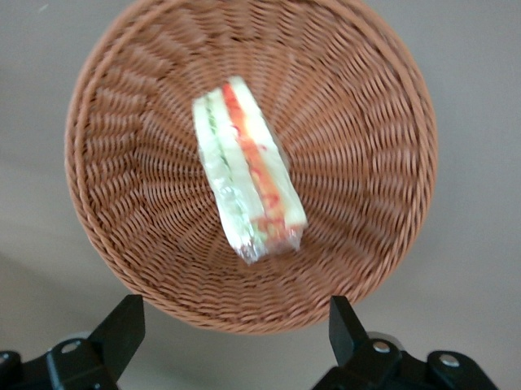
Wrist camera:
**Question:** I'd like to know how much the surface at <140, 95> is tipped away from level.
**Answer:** 51 degrees.

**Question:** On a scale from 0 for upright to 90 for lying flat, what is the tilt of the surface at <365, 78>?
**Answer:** 37 degrees.

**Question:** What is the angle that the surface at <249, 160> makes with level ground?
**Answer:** 36 degrees.

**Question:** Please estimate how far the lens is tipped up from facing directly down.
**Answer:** 15 degrees.

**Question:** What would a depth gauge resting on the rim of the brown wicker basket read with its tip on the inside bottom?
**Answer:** 5 centimetres.

